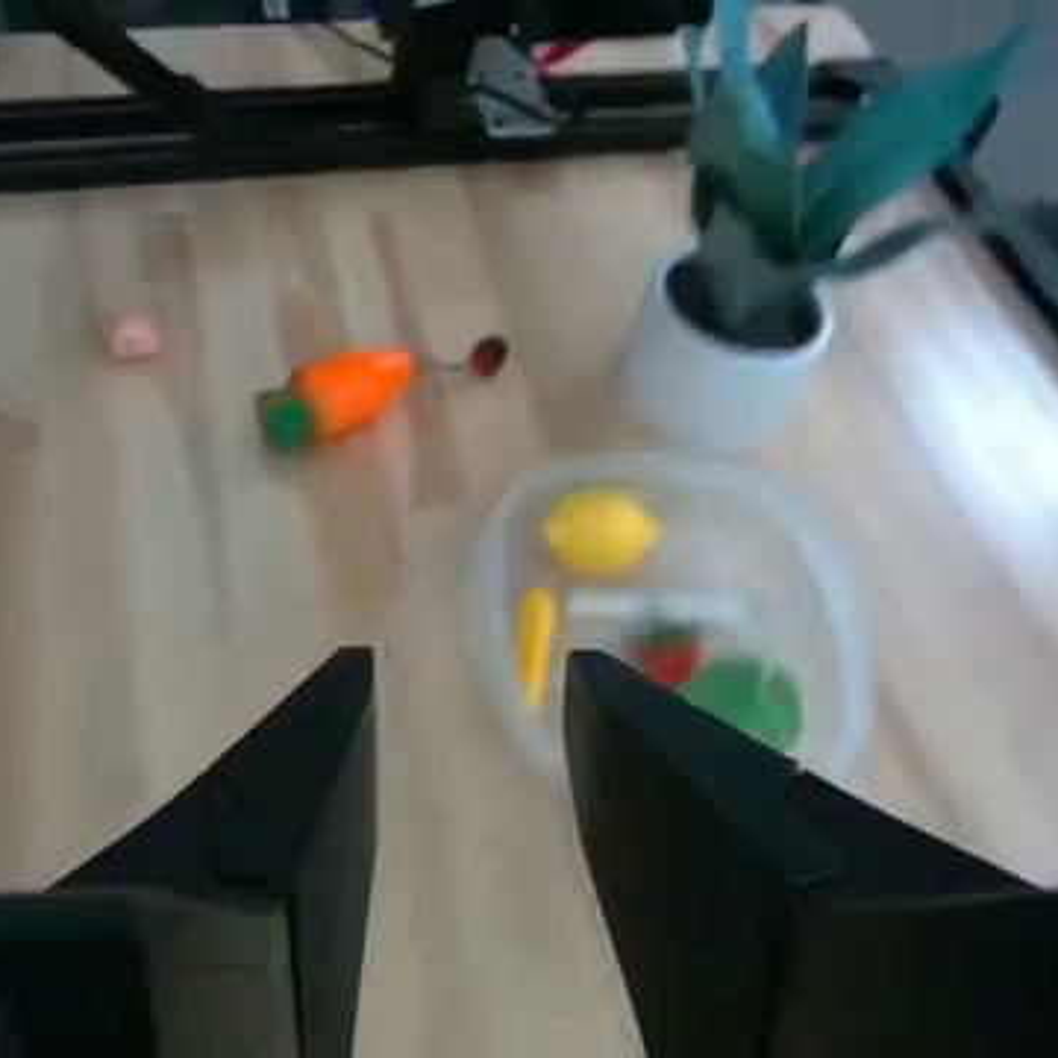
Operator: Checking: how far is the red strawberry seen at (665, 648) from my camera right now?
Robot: 18.0 in.
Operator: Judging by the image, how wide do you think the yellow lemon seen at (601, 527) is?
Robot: 1.8 in.
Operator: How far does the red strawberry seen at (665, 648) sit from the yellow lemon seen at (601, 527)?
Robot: 2.6 in.
